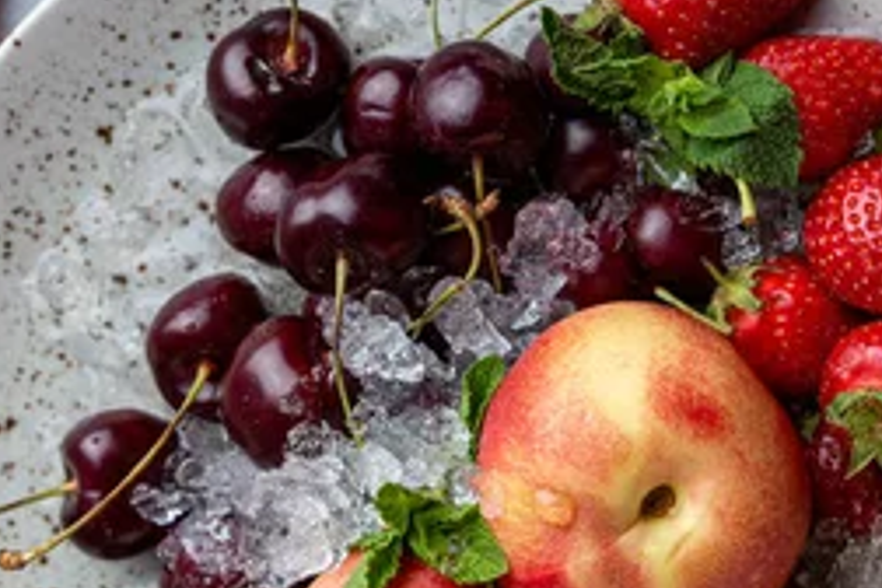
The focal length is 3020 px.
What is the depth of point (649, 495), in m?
0.589
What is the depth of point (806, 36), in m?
0.630
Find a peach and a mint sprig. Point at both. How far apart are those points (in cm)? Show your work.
Peach: pixel (642, 484), depth ~ 58.2 cm
Mint sprig: pixel (684, 103), depth ~ 60.1 cm
Gap across the image ~ 7.5 cm
Depth gap = 60.1 - 58.2 = 1.9 cm
Straight-line distance = sqrt(gap across the image**2 + depth gap**2) = sqrt(7.5**2 + 1.9**2) = 7.7 cm
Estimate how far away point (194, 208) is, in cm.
65.4
